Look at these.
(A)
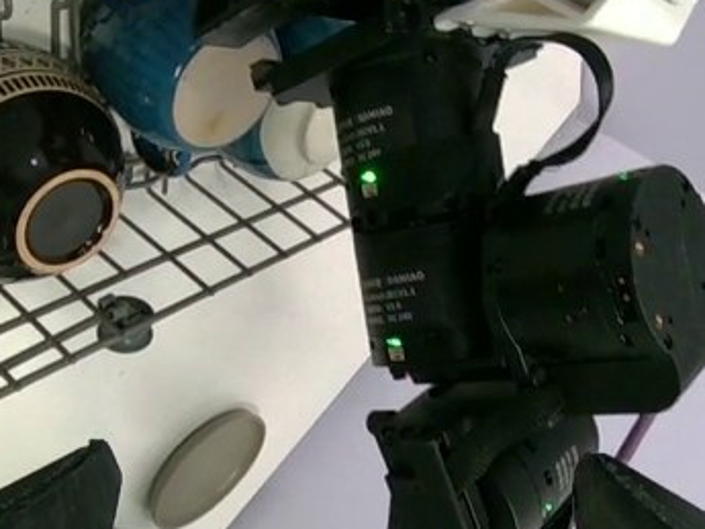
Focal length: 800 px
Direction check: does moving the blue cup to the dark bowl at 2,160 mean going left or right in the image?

left

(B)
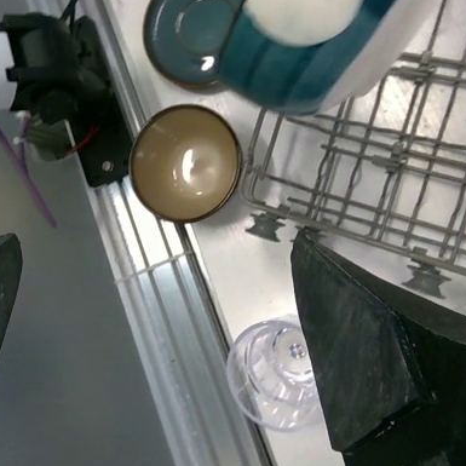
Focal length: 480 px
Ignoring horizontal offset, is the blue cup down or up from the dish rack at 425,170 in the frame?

up

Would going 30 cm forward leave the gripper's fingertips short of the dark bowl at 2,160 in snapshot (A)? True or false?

false

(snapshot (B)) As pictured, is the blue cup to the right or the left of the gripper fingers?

right

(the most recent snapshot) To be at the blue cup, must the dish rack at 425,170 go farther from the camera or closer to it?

closer

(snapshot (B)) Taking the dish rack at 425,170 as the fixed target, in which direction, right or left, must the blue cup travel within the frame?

right

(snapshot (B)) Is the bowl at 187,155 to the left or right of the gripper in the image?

right

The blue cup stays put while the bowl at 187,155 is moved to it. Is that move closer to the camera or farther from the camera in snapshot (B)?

closer

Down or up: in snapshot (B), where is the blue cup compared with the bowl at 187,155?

up

